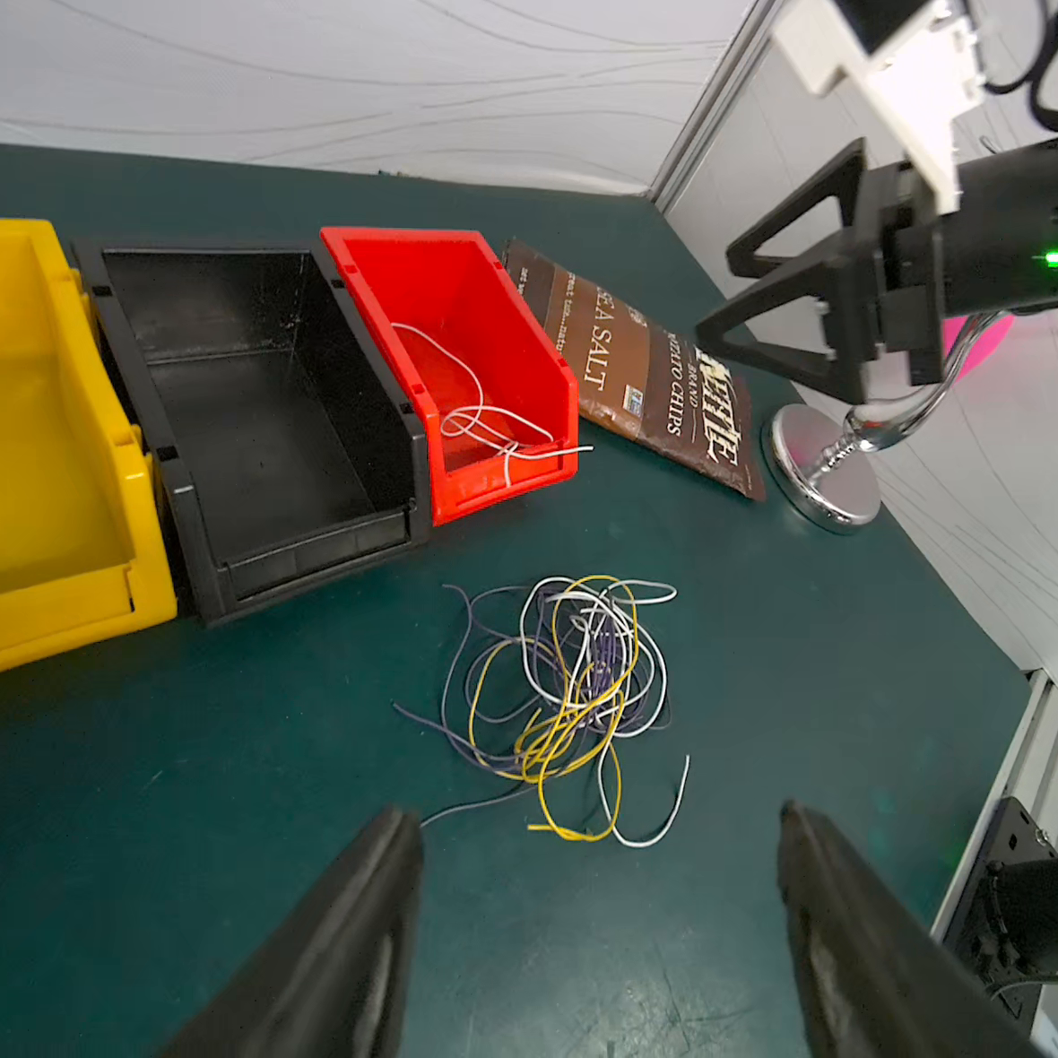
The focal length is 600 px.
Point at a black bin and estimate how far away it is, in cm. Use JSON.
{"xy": [260, 391], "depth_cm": 37.6}
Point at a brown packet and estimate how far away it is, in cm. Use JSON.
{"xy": [660, 394], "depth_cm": 54.5}
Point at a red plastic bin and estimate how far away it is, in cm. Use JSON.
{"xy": [421, 279], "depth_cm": 43.2}
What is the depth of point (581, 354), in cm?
51.9
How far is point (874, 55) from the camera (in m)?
0.185
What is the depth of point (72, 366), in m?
0.261
